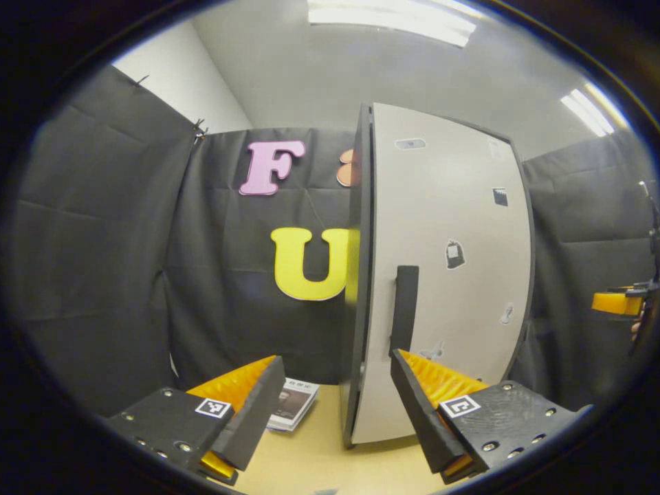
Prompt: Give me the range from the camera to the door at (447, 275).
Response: 341 millimetres

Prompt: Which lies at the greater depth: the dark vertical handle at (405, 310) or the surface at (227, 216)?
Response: the surface at (227, 216)

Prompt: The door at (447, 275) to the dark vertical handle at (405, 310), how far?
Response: 108 millimetres

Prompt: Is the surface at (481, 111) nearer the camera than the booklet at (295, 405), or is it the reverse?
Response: the booklet at (295, 405)

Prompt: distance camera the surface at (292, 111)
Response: 1976 millimetres

